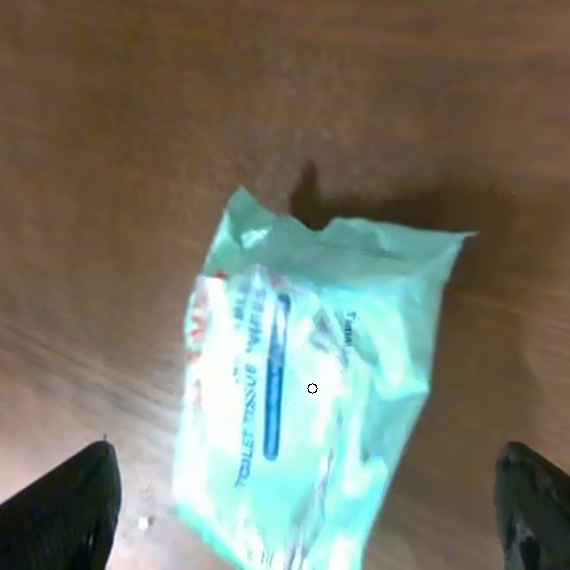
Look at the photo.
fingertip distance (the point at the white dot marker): 40 millimeters
